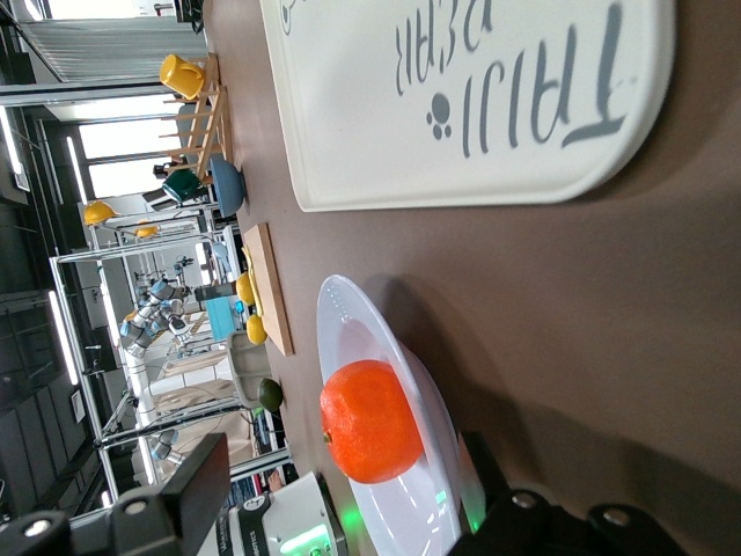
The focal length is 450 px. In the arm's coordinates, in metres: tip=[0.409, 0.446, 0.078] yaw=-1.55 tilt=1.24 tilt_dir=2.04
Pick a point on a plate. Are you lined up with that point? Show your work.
Plate: at (410, 510)
Going straight down, the gripper lands at: (514, 388)
Offset right in the picture ≈ -0.054 m
Offset up in the picture ≈ -0.157 m
Picture right, in the arm's axes = (cos(yaw), sin(yaw)) = (cos(-1.55), sin(-1.55)) = (0.021, -1.000)
Picture up, in the arm's axes = (-sin(yaw), cos(yaw)) = (1.000, 0.021)
Move = offset right * picture right + offset up * picture up = -0.054 * (0.021, -1.000) + (-0.157) * (1.000, 0.021) = (-0.158, 0.051) m
Target = tip + move = (0.409, 0.446) + (-0.158, 0.051) = (0.251, 0.497) m
Length of the move = sqrt((-0.158)^2 + 0.051^2) = 0.166 m
Lined up (within 0.02 m)? 0.166 >= 0.02, so no
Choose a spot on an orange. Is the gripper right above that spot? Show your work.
Orange: at (372, 434)
Going straight down, the gripper lands at: (514, 388)
Offset right in the picture ≈ -0.051 m
Offset up in the picture ≈ -0.065 m
Picture right, in the arm's axes = (cos(yaw), sin(yaw)) = (cos(-1.55), sin(-1.55)) = (0.021, -1.000)
Picture up, in the arm's axes = (-sin(yaw), cos(yaw)) = (1.000, 0.021)
Move = offset right * picture right + offset up * picture up = -0.051 * (0.021, -1.000) + (-0.065) * (1.000, 0.021) = (-0.066, 0.050) m
Target = tip + move = (0.409, 0.446) + (-0.066, 0.050) = (0.343, 0.496) m
Length of the move = sqrt((-0.066)^2 + 0.050^2) = 0.083 m
Lined up (within 0.02 m)? 0.083 >= 0.02, so no
